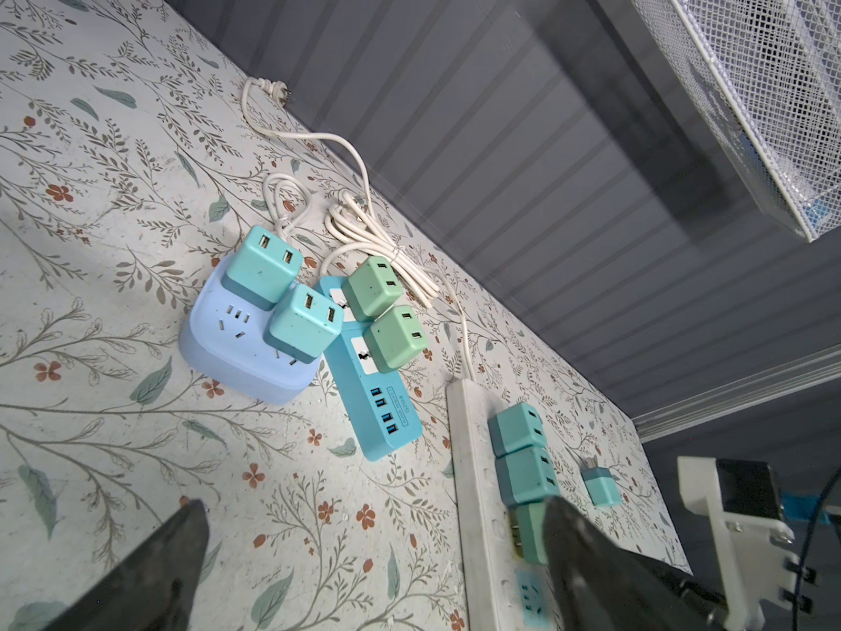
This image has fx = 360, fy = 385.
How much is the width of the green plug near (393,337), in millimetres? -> 50 mm
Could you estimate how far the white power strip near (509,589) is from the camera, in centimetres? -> 28.4 cm
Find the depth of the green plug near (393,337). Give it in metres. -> 0.300 m
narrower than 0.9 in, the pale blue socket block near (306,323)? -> No
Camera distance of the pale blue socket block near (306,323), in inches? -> 9.4 in
